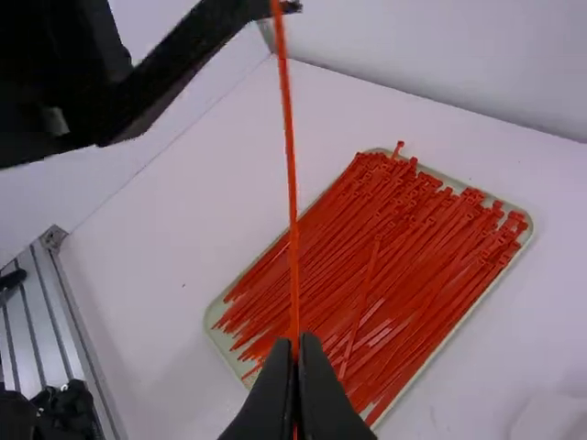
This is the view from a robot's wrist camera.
Query: what depth is pixel (233, 214) at
A rough figure will do. Don't use digits.
Result: twenty-four inches
Query: What is the true 3D distance from pixel (262, 296) to pixel (443, 181)? A rough figure will do. Don't use digits.
Result: eleven inches
Query: I want to know how far pixel (561, 30) is from the camera. A rough figure will do. Don't use digits.
Result: sixteen inches
Query: Give the depth of pixel (443, 181) relative to the camera. A rough figure will do. Don't use digits.
Result: nineteen inches
Query: Need the closer of pixel (262, 296) and pixel (31, 267) to the camera.
Result: pixel (262, 296)
Query: How far apart, point to point, are pixel (561, 30) and pixel (31, 267)? A rough figure will do. Don't use digits.
Result: thirty-five inches
